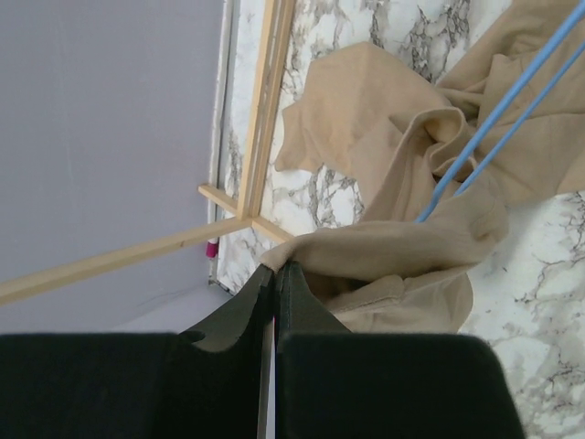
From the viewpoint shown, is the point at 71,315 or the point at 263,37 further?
the point at 71,315

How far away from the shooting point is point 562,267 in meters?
0.352

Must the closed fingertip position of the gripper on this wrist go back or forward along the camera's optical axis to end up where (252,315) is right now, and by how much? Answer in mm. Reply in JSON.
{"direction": "back", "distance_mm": 61}

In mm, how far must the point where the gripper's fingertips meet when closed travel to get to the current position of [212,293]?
655

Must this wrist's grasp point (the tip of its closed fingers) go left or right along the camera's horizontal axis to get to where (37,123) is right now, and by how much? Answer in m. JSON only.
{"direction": "left", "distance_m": 0.311}

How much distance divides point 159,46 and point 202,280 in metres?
0.465

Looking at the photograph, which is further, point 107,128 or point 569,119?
point 107,128

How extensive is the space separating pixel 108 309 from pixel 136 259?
24.2 centimetres

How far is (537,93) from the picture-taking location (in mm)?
304

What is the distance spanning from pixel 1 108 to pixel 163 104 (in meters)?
0.205

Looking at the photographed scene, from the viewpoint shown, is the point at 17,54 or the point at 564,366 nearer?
the point at 564,366

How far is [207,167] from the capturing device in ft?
2.209

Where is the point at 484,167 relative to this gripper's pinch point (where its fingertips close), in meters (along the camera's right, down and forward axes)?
(0.184, -0.071, 0.183)

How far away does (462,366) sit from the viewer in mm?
31

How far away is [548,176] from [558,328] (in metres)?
0.169

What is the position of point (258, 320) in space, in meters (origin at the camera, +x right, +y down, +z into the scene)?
(-0.009, 0.023, 0.084)

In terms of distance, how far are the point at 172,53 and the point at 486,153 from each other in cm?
45.7

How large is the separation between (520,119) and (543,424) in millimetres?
340

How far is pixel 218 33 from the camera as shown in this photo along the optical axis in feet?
1.887

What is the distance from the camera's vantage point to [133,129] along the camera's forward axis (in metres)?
0.535

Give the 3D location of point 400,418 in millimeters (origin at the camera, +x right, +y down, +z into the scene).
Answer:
(8, 16, 29)

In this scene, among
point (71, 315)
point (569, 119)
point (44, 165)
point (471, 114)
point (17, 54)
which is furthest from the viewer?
point (71, 315)

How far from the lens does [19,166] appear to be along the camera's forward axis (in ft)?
1.444

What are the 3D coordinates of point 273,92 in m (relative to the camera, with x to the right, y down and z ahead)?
(-0.032, -0.189, 0.516)

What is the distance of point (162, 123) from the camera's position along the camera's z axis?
56.6 cm

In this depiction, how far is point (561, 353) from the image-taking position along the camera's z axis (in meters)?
0.371

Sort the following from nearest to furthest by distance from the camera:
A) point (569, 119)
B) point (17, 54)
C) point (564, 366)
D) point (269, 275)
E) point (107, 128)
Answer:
point (269, 275)
point (569, 119)
point (564, 366)
point (17, 54)
point (107, 128)
